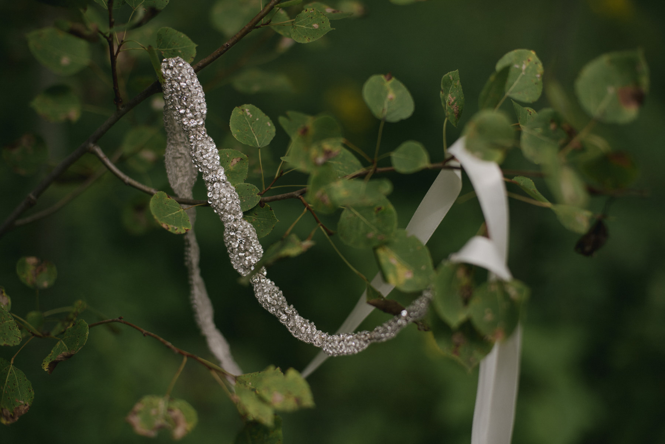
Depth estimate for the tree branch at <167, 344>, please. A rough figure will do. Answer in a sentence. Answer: The distance between the lens and the tree branch at <167, 344> is 12 inches.
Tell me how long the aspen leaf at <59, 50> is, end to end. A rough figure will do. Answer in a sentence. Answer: The real-world length of the aspen leaf at <59, 50> comes to approximately 2 inches.
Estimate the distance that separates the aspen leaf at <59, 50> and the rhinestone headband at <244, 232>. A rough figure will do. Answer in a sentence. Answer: The segment joining the aspen leaf at <59, 50> and the rhinestone headband at <244, 232> has a length of 10 inches.
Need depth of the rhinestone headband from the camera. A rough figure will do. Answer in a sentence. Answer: The distance from the camera to the rhinestone headband comes out to 12 inches.
